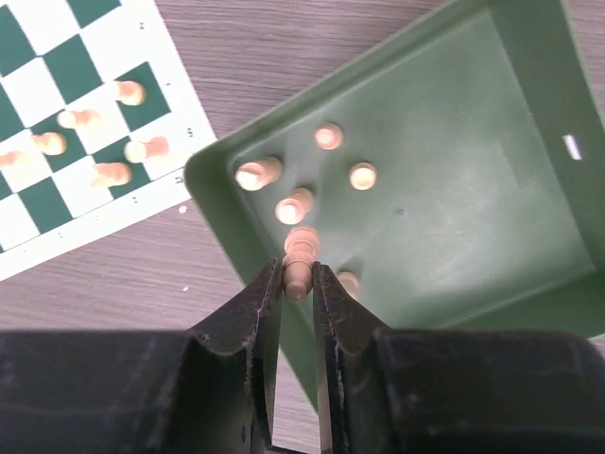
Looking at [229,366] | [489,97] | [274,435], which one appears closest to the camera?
[229,366]

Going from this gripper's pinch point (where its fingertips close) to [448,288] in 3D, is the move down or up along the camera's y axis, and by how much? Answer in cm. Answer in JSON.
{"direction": "down", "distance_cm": 2.5}

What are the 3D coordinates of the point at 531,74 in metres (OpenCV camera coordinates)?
(0.124, -0.083, 0.199)

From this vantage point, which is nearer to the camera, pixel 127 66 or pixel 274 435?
pixel 127 66

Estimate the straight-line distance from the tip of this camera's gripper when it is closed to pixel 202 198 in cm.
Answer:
8.9

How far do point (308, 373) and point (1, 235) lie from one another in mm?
270

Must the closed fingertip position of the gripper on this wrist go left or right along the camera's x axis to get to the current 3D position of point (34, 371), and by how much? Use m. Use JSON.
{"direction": "left", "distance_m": 0.020}

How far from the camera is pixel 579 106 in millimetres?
169

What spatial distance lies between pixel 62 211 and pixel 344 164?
8.60 inches

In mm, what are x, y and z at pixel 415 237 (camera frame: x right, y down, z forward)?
(75, 8, 249)

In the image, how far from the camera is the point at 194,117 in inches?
9.90

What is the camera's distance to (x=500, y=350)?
33 mm

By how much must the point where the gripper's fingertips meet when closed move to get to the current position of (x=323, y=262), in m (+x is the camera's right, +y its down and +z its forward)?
(0.017, 0.007, 0.113)

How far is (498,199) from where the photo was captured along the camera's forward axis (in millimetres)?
235

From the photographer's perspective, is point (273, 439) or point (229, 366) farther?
point (273, 439)

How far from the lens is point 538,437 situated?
29mm

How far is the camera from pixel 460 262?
0.815ft

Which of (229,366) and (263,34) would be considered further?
(263,34)

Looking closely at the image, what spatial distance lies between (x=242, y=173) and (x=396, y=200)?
4.13 inches

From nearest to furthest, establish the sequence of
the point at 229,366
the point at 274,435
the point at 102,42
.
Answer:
the point at 229,366
the point at 102,42
the point at 274,435

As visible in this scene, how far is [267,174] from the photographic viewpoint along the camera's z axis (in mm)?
218

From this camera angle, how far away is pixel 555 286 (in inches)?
9.48

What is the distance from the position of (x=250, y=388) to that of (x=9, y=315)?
1.176ft

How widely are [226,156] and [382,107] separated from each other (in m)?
0.106

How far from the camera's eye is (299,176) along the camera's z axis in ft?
0.822

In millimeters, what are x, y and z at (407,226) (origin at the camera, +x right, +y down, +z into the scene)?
(70, 0, 248)

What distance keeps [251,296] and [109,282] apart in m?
0.238
